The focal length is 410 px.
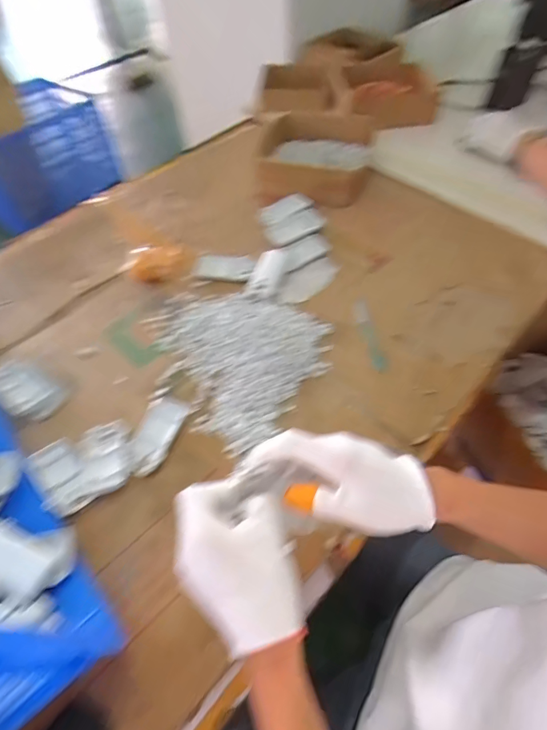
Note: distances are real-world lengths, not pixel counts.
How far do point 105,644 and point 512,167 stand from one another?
36.09 inches

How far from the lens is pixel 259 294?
0.620 m

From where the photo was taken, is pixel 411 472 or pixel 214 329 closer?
pixel 411 472

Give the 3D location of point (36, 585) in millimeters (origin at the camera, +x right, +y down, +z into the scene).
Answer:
(-222, 206, 382)

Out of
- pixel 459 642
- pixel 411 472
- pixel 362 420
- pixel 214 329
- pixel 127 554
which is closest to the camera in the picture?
pixel 411 472

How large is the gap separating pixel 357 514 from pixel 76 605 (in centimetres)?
28.9

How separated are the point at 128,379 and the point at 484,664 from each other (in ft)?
1.609

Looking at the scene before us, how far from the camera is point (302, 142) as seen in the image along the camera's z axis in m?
0.817

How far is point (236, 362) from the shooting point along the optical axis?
55.0 centimetres

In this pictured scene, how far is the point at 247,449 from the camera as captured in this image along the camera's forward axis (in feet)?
1.623

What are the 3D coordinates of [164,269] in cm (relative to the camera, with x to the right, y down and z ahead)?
(-17.0, -14.8, 63.2)

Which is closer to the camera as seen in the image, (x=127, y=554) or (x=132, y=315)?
(x=127, y=554)

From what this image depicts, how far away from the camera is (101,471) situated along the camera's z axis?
1.553 ft

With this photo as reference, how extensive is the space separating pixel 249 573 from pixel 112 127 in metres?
2.081

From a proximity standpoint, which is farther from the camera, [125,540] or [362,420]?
[362,420]

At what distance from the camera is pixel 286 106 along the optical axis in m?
1.011

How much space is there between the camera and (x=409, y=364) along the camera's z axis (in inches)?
21.92

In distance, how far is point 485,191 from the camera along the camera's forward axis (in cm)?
72.3

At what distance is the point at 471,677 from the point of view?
32.3 centimetres

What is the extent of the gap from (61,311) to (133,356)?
0.152 m

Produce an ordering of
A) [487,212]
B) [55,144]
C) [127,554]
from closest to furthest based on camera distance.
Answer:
1. [127,554]
2. [487,212]
3. [55,144]

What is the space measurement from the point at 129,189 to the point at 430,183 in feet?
1.947

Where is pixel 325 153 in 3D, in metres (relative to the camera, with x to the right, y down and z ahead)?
(0.103, -0.420, 0.810)
